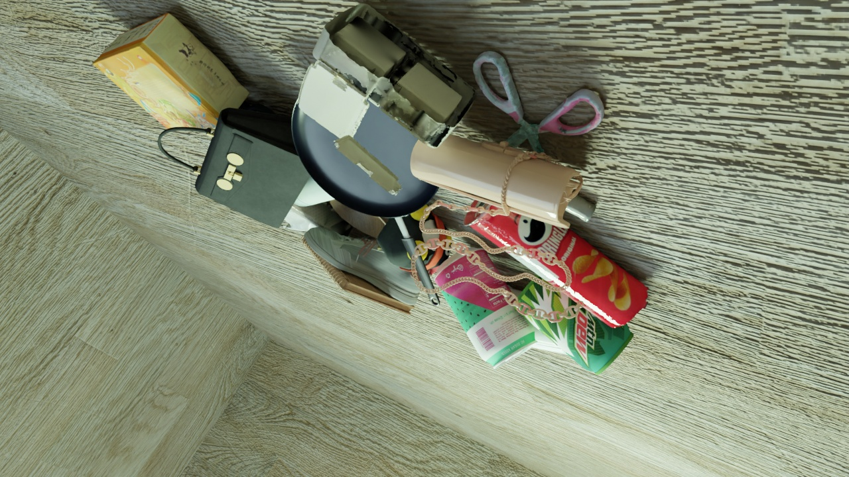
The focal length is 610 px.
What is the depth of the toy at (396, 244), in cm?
90.7
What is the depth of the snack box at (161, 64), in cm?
86.3
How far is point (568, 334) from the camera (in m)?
0.776
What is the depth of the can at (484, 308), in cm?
88.7
